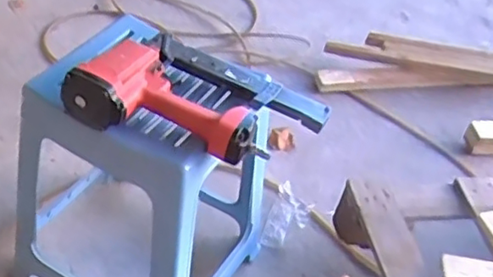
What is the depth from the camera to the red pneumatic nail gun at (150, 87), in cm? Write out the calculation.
Opposite edges: (72, 67), (320, 129)
Real size across the view ≈ 36.3 cm
Apparent size = √((320 − 72)² + (129 − 67)²) = 256 px
Focal length ≈ 630 px
Distance from the camera = focal length × real size / apparent size = 630 × 36.3 / 256 = 89.3 cm
